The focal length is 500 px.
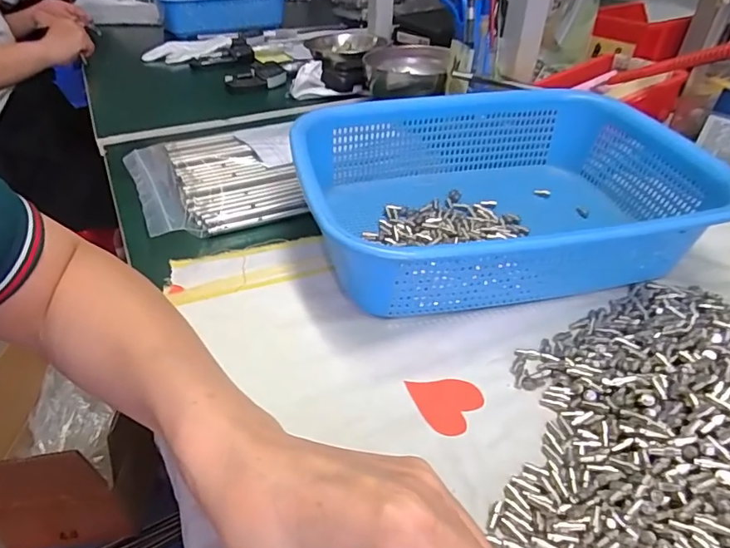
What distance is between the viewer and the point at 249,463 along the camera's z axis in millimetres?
177

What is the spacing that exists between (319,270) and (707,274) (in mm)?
284

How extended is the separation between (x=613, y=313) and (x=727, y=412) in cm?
10.0

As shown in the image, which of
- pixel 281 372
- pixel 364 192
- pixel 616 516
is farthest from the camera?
pixel 364 192

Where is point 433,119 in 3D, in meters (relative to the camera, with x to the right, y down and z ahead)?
(0.057, -0.133, 0.439)

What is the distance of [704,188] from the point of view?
36.9cm

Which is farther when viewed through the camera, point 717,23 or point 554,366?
point 717,23

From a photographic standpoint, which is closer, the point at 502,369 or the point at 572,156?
the point at 502,369

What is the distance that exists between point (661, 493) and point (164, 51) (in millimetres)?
939

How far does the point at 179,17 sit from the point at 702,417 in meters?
1.14

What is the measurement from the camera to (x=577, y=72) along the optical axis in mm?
578

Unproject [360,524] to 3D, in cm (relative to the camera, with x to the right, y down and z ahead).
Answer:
(-0.2, 7.7, 15.3)

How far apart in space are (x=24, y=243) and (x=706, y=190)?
1.423 ft

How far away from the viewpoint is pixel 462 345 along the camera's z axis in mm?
316

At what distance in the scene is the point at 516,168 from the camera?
488 millimetres

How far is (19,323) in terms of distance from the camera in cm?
26.8

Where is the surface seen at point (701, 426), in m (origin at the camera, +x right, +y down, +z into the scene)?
(0.159, 0.073, 0.249)

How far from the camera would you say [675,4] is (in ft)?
3.09

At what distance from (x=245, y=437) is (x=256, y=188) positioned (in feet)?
0.97

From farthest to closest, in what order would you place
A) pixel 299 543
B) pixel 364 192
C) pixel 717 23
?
pixel 717 23, pixel 364 192, pixel 299 543

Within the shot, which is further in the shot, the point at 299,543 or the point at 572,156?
the point at 572,156

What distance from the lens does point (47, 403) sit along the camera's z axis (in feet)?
2.27

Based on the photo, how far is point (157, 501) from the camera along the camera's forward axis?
31.70 inches
